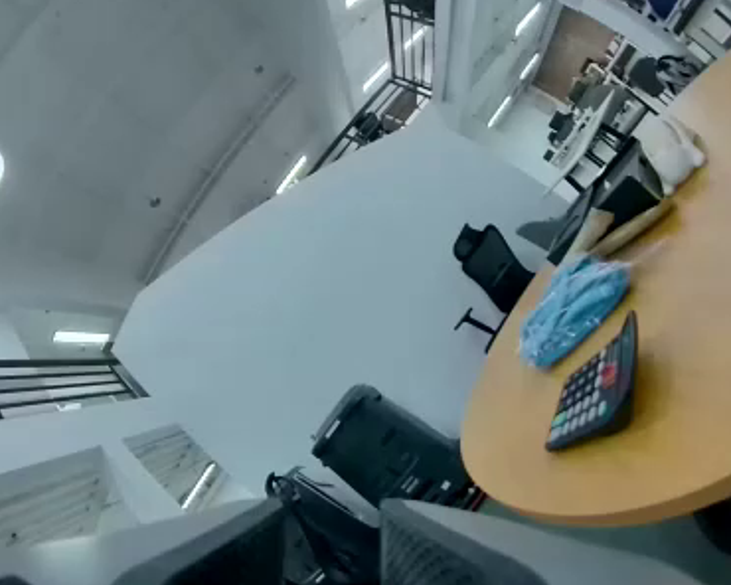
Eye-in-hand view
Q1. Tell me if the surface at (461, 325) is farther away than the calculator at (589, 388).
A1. Yes

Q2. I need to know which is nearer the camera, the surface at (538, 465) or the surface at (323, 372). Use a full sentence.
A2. Looking at the surface at (538, 465) and the surface at (323, 372), what sits nearer the lens is the surface at (538, 465).

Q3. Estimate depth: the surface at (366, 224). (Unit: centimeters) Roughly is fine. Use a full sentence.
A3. In camera coordinates, the surface at (366, 224) has a depth of 262 centimetres.

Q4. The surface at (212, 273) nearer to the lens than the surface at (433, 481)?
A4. No

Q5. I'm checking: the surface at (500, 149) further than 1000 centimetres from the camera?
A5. No

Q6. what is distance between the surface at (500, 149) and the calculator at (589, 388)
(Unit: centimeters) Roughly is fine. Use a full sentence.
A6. The surface at (500, 149) and the calculator at (589, 388) are 578 centimetres apart.

